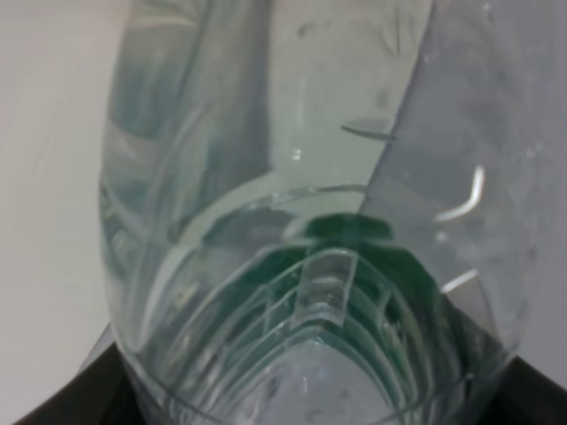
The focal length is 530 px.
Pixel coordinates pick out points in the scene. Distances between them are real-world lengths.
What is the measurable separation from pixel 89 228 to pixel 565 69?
28.1 centimetres

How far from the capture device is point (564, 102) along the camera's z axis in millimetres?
310

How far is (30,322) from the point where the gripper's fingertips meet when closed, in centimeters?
21.7

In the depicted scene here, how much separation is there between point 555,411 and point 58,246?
241 millimetres

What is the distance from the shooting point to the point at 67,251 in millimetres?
279

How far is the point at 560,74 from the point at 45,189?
0.28 meters

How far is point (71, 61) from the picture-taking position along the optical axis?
0.22 m

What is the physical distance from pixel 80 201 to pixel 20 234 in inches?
1.27

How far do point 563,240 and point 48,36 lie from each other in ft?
0.91

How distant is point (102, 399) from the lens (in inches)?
4.17

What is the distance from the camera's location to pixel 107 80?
0.24 metres

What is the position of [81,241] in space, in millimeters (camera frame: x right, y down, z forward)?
(-106, 13, 284)

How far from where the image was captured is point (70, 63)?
22.0cm

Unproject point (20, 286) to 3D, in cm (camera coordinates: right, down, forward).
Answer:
(-12.8, 3.5, 26.4)

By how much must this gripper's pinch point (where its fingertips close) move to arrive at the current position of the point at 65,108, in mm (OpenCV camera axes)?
(-97, -77, 110)

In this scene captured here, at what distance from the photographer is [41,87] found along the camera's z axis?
8.45 inches

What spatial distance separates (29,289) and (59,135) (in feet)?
0.28

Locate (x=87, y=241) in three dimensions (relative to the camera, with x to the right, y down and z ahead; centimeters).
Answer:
(-10.4, 1.4, 28.8)

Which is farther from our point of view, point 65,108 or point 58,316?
point 58,316

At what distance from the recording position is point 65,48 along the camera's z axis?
0.702 ft

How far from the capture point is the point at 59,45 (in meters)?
0.21

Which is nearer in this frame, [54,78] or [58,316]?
[54,78]
